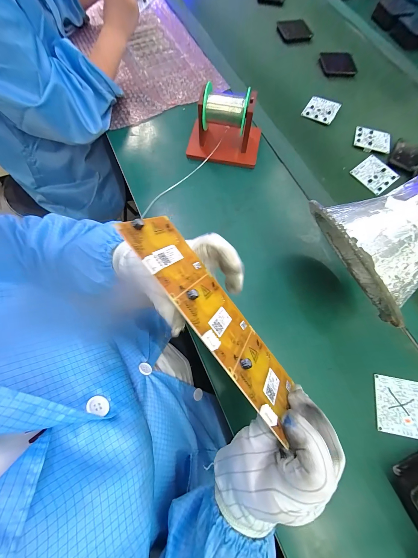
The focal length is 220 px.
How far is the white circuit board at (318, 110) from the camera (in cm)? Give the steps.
Edges: (306, 104), (336, 115)
True size ≈ 7.1 cm
Apparent size = √((336 - 306)² + (115 - 104)²) = 32 px
Depth = focal length × true size / apparent size = 220 × 7.1 / 32 = 48.8 cm
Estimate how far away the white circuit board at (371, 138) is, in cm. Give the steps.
Edges: (354, 137), (390, 144)
True size ≈ 8.0 cm
Apparent size = √((390 - 354)² + (144 - 137)²) = 37 px
Depth = focal length × true size / apparent size = 220 × 8.0 / 37 = 47.6 cm
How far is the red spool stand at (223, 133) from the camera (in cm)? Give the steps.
Edges: (252, 90), (252, 168)
True size ≈ 14.5 cm
Apparent size = 168 - 90 = 78 px
Depth = focal length × true size / apparent size = 220 × 14.5 / 78 = 40.9 cm
